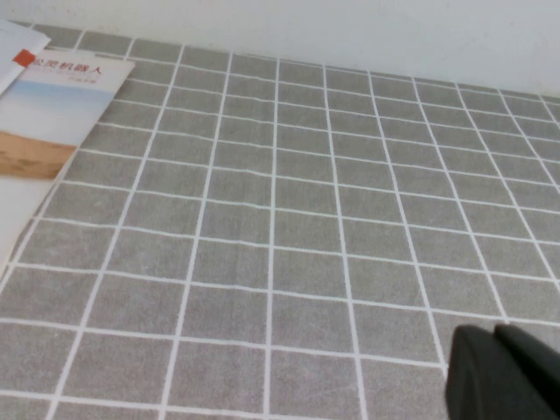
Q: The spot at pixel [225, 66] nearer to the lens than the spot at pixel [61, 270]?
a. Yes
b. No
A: b.
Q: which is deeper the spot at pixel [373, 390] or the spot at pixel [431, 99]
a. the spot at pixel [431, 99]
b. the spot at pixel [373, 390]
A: a.
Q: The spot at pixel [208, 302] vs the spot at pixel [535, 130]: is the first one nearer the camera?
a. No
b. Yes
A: b.
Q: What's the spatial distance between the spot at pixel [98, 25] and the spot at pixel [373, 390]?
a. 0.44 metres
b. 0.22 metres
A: a.
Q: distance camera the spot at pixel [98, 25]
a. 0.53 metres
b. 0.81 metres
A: a.
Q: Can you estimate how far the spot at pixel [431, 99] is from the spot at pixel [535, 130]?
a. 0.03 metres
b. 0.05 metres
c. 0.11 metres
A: c.
